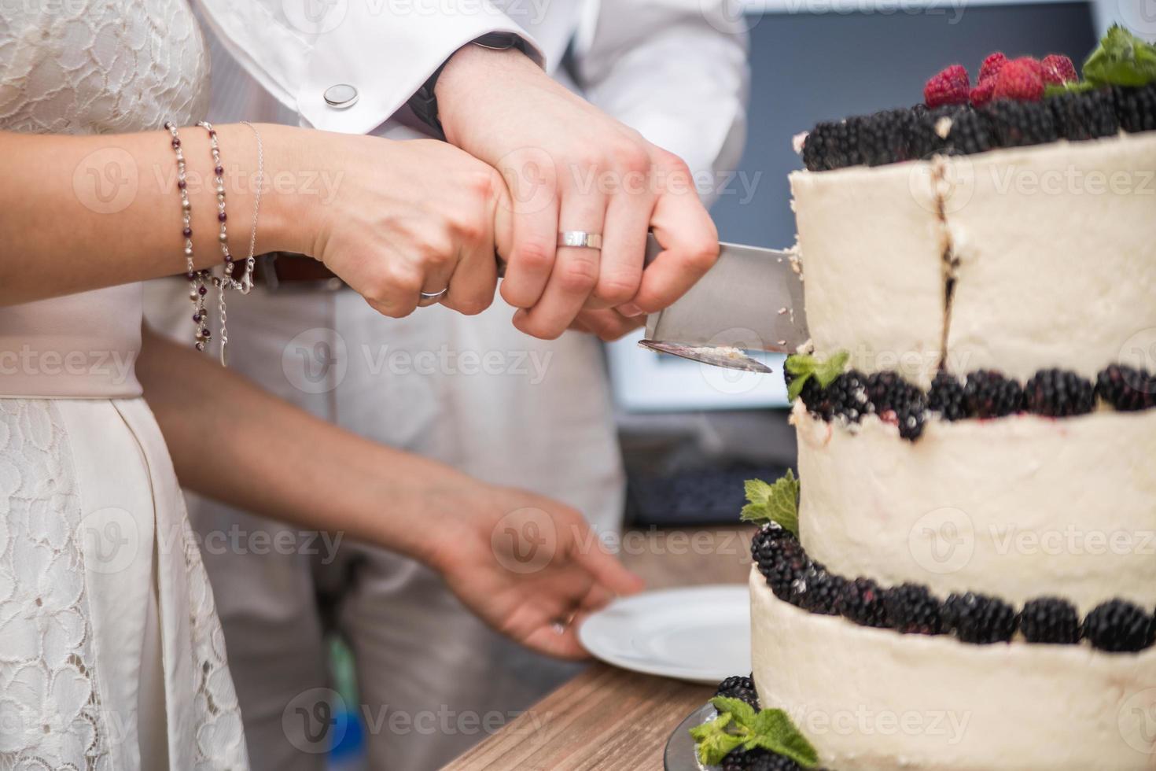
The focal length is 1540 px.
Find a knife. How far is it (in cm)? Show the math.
Pixel: (733, 310)
Edge pixels: (638, 342), (801, 290)
Span in pixels = √((801 − 638)² + (342 − 290)²) = 171 px
True span ≈ 6.8 cm
Distance from the camera = focal length × true span ÷ span in pixels = 1540 × 6.8 ÷ 171 = 61.2 cm
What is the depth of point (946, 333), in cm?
51.6
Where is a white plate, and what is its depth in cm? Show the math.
Pixel: (675, 632)
Edge pixels: (578, 635), (749, 631)
Span in pixels = √((749 − 578)² + (635 − 631)²) = 171 px
True span ≈ 8.5 cm
Distance from the camera = focal length × true span ÷ span in pixels = 1540 × 8.5 ÷ 171 = 76.5 cm
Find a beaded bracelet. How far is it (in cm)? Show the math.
Pixel: (187, 234)
Edge pixels: (169, 120), (204, 349)
Span in pixels = √((204 − 169)² + (349 − 120)²) = 232 px
True span ≈ 9.7 cm
Distance from the camera = focal length × true span ÷ span in pixels = 1540 × 9.7 ÷ 232 = 64.4 cm
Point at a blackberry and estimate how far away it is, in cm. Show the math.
Pixel: (979, 618)
Edge pixels: (944, 610), (1014, 627)
Span in pixels = √((1014 − 944)² + (627 − 610)²) = 72 px
True span ≈ 2.4 cm
Distance from the camera = focal length × true span ÷ span in pixels = 1540 × 2.4 ÷ 72 = 51.3 cm
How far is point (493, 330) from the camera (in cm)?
98.7
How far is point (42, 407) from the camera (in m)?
0.63
